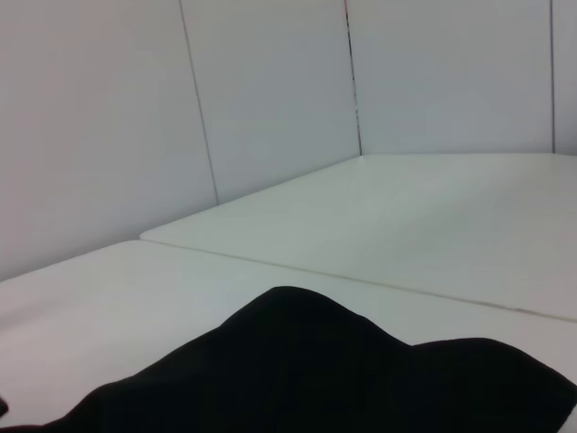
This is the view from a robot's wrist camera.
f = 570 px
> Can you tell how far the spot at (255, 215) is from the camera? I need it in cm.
88.9 centimetres.
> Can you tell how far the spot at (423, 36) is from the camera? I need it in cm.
107.1 centimetres.
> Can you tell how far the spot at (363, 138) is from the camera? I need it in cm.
123.7 centimetres.
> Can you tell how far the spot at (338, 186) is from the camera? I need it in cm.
100.5 centimetres.
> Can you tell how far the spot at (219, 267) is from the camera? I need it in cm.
66.2 centimetres.
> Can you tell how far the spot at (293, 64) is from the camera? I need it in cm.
108.3 centimetres.
